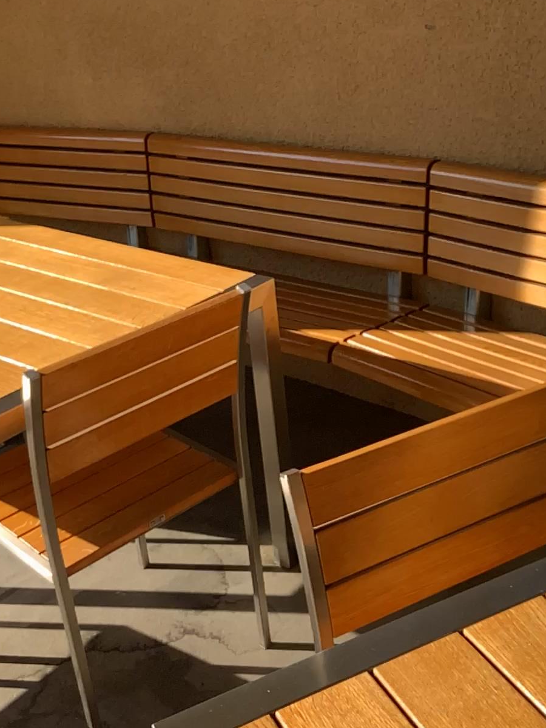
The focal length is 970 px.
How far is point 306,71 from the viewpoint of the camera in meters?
2.78

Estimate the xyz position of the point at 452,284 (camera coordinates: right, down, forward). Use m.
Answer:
(0.48, -0.21, 2.57)

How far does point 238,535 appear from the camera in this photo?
2.56 m

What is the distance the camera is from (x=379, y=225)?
2.70 metres

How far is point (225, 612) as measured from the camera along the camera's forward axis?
223 cm

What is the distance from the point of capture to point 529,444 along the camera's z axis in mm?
1300

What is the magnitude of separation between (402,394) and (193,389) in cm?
84

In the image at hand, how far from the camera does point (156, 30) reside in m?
3.08

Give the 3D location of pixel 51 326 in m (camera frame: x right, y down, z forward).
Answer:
(-0.43, -0.07, 1.94)

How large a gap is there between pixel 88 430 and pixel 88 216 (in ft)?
6.29

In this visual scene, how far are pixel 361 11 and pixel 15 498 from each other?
154 cm

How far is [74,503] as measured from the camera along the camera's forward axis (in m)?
1.89

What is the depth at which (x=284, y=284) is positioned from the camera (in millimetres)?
2901

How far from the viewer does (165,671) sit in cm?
207

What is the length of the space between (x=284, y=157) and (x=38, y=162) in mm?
1041

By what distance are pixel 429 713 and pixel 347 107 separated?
2.08 m

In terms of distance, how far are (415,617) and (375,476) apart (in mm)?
189

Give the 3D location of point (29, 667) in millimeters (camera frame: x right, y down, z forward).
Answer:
(-530, 661, 2123)
